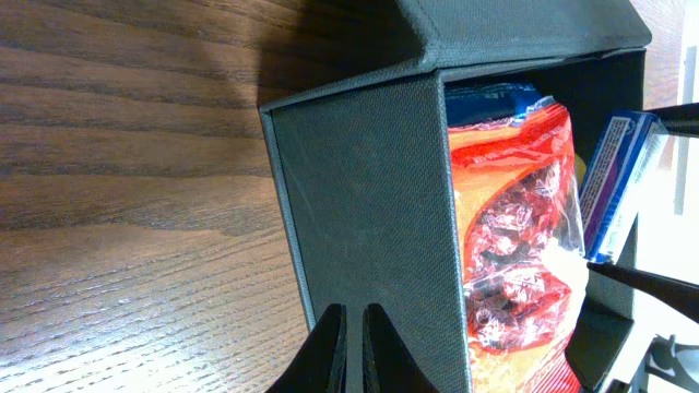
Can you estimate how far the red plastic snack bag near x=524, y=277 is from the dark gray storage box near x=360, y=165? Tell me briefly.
Roughly 8.3 centimeters in a straight line.

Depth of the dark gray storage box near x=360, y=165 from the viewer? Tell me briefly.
10.6 centimeters, roughly.

